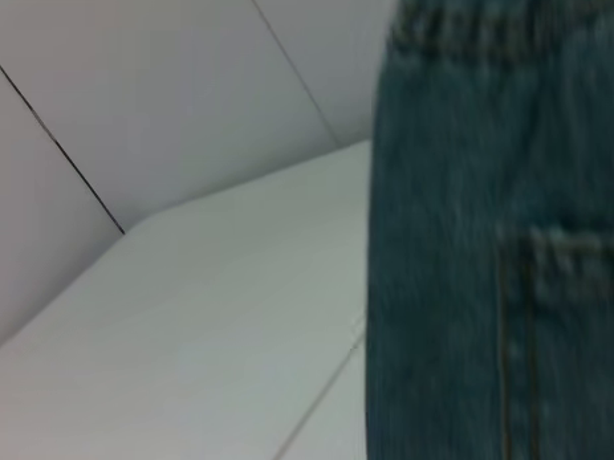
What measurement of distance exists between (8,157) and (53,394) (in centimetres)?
39.1

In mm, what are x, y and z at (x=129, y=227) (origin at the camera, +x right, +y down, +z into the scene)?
(-234, -4, 1052)

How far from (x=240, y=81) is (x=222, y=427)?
18.69 inches

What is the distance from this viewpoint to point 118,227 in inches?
41.53

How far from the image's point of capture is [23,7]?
0.909 m

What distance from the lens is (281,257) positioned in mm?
643

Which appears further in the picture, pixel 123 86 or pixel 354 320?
pixel 123 86

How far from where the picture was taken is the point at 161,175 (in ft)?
3.240

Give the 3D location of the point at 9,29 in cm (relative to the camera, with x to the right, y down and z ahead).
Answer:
(-34.3, -23.1, 93.3)

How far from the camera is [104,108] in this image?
95.6cm

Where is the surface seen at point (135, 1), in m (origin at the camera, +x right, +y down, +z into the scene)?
(-0.178, -0.237, 0.848)

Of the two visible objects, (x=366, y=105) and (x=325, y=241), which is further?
(x=366, y=105)

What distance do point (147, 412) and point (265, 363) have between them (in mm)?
98

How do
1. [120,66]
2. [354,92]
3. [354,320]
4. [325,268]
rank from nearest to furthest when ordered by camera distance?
[354,320], [325,268], [354,92], [120,66]

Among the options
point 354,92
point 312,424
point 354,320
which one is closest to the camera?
point 312,424

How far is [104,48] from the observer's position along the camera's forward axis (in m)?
0.904

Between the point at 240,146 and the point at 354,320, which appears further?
the point at 240,146

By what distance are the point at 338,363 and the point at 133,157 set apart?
0.607m

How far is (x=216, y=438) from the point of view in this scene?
455 millimetres

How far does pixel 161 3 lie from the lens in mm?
835

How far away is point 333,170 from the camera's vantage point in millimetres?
761

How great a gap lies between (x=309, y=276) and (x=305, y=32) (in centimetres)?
29.7

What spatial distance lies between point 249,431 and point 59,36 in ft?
2.070
